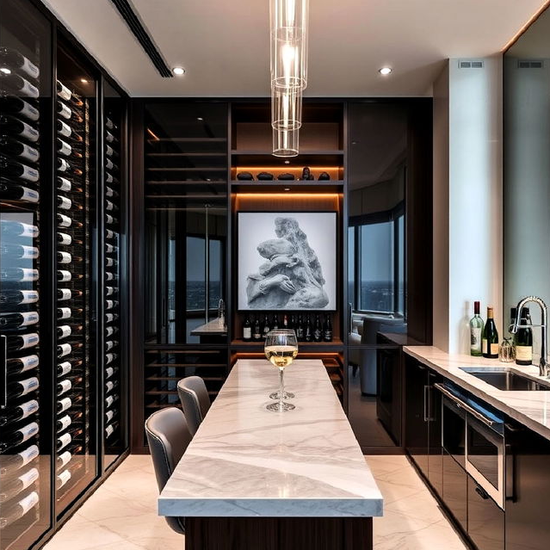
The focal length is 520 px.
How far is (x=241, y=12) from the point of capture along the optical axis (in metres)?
2.87

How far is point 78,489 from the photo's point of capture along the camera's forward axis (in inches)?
126

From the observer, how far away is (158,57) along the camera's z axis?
135 inches

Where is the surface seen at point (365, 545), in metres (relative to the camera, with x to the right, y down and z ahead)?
(0.20, 0.60, 1.14)

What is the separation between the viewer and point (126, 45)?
3.25 meters

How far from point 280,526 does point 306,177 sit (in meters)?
3.38

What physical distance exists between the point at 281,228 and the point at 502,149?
1742 millimetres

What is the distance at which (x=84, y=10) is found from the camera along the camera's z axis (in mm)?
2853

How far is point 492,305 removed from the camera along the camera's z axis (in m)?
3.48

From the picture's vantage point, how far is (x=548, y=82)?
289 centimetres

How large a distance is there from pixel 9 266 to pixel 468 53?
9.82 feet

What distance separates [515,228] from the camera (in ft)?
10.8

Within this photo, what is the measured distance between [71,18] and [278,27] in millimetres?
1494

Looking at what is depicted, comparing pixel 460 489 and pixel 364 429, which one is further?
pixel 364 429

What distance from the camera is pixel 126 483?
3520 mm

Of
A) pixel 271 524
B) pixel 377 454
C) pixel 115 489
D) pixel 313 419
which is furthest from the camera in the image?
pixel 377 454

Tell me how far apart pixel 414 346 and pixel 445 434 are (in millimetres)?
1036

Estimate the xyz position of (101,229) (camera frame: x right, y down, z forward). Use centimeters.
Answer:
(-119, -31, 360)

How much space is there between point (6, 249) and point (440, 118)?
294cm

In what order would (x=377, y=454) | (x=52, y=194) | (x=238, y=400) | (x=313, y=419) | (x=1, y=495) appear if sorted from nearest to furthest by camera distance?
(x=313, y=419) → (x=238, y=400) → (x=1, y=495) → (x=52, y=194) → (x=377, y=454)

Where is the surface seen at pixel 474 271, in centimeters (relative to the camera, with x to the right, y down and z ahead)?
(134, -2, 348)

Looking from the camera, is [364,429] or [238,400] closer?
[238,400]

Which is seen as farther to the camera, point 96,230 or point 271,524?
point 96,230
